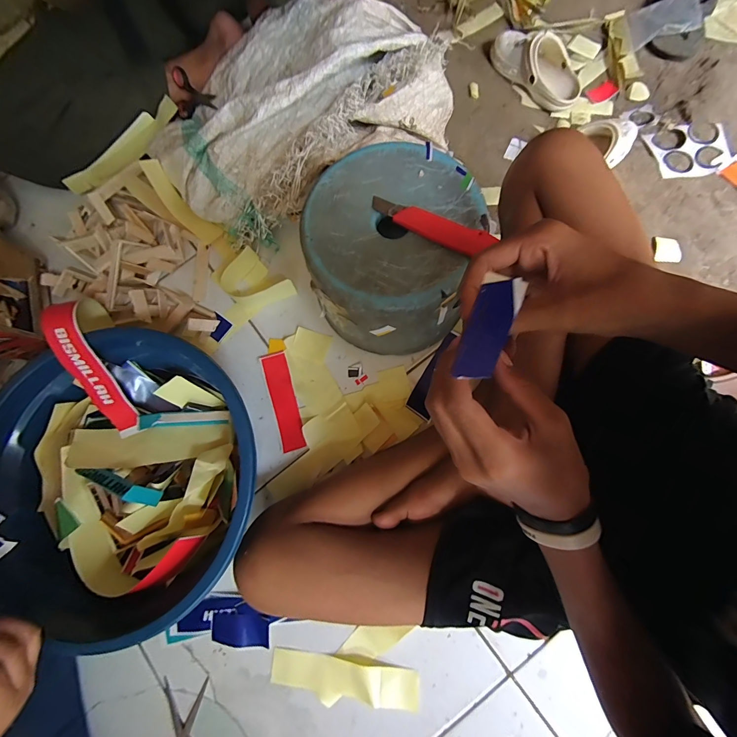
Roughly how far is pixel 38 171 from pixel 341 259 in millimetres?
599

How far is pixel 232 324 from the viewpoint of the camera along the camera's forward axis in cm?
57.5

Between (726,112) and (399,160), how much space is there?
2.573 feet

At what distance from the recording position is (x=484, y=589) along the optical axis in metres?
0.37

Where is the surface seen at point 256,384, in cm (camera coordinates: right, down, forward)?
(-17.8, 2.6, 54.8)

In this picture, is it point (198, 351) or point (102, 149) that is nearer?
point (198, 351)

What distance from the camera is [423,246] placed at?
40.9cm

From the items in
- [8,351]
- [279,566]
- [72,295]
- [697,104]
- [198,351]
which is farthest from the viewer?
[697,104]

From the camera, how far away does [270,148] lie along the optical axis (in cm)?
54.1

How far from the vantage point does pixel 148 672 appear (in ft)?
1.58

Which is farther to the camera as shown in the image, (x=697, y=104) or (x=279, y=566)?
(x=697, y=104)

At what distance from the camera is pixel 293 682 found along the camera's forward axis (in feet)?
1.52

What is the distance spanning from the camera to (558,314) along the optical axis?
0.23 m

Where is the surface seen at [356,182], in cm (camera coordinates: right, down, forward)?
(-1.4, -23.2, 42.9)

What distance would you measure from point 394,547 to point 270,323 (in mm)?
381

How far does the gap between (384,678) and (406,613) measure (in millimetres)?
163

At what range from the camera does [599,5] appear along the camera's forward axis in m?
0.87

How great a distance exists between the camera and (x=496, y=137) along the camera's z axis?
0.76 m

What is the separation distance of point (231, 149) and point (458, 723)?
34.29 inches

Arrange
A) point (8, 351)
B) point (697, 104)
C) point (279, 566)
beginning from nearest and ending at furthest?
point (279, 566)
point (8, 351)
point (697, 104)

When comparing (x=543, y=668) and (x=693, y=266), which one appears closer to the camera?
(x=543, y=668)

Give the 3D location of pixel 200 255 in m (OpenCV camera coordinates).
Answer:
(-0.297, -0.199, 0.607)

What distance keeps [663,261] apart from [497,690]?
0.75m
